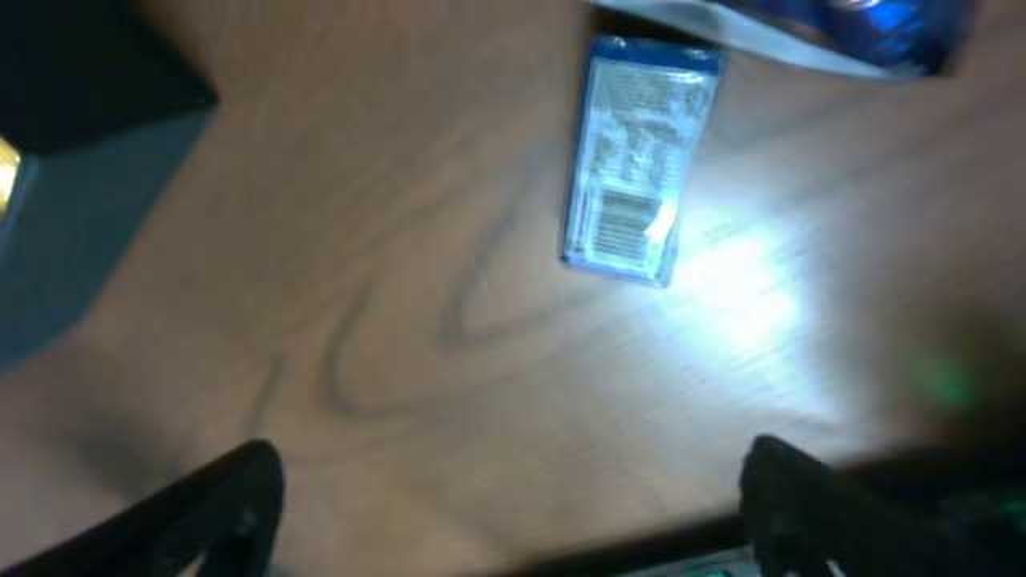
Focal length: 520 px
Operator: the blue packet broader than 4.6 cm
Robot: no
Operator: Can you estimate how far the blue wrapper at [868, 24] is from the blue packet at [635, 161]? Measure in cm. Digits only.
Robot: 6.5
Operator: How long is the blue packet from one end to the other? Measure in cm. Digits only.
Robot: 7.5
